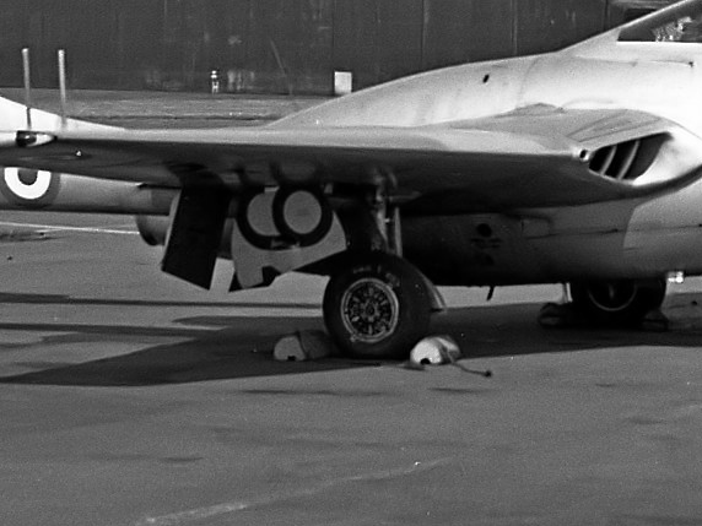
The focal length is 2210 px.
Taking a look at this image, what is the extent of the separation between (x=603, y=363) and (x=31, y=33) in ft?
204

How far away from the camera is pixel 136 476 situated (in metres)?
11.7

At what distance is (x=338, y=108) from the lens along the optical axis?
1817cm

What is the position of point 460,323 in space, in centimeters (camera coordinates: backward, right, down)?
(-1873, 93, 51)

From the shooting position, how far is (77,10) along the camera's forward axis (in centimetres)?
7585

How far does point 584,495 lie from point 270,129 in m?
6.47

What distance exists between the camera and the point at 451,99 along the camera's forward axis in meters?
17.5

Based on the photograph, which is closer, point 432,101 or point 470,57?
point 432,101

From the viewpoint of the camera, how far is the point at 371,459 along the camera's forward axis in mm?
12111

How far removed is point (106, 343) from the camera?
17427 millimetres

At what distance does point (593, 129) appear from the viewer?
15974mm

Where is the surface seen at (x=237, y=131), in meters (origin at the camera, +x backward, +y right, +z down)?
(-15.68, -0.80, -0.93)

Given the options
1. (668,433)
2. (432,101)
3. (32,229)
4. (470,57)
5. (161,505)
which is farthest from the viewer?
(470,57)

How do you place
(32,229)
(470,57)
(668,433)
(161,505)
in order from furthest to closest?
(470,57) > (32,229) > (668,433) > (161,505)

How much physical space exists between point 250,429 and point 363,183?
3.49 meters

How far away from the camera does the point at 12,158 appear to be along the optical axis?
1542 centimetres

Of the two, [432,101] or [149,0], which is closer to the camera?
[432,101]

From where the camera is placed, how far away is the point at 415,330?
16.1m

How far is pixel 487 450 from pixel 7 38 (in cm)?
6577

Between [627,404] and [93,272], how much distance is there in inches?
399

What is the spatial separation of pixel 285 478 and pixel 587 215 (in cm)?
538

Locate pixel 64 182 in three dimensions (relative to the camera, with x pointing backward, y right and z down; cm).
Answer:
(-1852, -239, -68)
